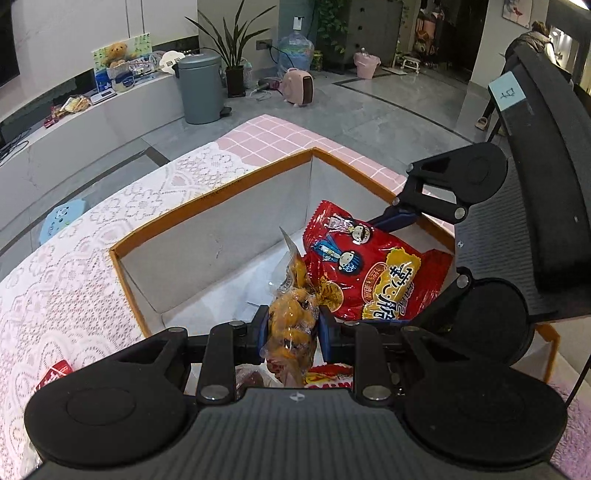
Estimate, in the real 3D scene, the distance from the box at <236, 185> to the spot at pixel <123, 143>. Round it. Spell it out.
fifty-eight inches

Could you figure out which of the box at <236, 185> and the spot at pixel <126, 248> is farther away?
the box at <236, 185>

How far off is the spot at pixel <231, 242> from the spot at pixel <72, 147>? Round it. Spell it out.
fifty-six inches

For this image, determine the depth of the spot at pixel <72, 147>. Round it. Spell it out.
forty inches

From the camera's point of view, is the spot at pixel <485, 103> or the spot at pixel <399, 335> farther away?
the spot at pixel <485, 103>

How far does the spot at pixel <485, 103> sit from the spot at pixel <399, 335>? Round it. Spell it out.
one hundred thirty-nine inches

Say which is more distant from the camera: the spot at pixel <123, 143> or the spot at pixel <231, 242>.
the spot at pixel <123, 143>

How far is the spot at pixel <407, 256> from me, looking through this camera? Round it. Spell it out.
eight inches

